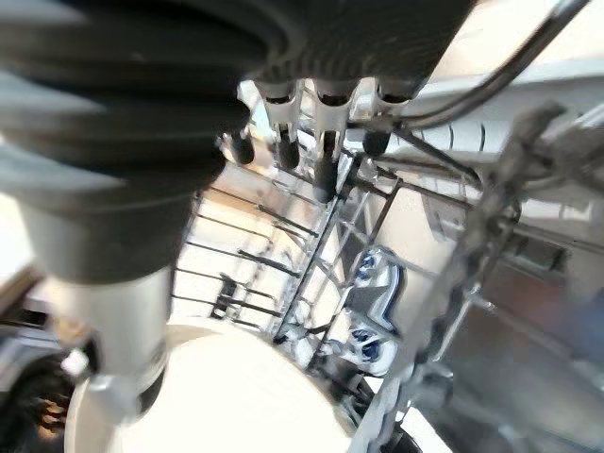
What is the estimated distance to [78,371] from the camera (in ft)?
0.316

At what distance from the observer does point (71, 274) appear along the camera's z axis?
7.2cm

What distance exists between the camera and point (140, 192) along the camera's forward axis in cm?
6.2

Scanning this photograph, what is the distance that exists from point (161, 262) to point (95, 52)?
4.9 cm

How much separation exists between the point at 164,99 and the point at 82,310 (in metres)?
0.061

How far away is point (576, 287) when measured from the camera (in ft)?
0.743

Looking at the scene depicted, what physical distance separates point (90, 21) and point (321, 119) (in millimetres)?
123

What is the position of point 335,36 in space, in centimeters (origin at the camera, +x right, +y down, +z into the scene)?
(1.1, -4.7, 6.9)

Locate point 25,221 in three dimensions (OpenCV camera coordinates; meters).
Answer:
(-0.057, -0.004, 0.065)

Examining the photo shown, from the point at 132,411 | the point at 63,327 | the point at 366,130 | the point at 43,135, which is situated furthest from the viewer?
the point at 366,130

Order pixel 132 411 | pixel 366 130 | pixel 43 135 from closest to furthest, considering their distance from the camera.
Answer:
pixel 43 135 → pixel 132 411 → pixel 366 130

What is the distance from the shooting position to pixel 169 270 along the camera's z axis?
0.283 feet

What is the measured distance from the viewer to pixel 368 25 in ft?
0.221

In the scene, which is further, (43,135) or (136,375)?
(136,375)

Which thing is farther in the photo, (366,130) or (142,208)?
(366,130)

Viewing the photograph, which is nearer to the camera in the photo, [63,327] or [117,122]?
[117,122]

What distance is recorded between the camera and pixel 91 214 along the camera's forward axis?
0.062 m

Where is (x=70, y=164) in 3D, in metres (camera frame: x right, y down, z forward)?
(-0.041, -0.014, 0.056)

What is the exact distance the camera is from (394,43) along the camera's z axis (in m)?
0.075

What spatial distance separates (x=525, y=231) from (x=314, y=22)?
27.1 cm

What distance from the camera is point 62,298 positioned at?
7.8cm

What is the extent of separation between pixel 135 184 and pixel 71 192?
0.037 feet
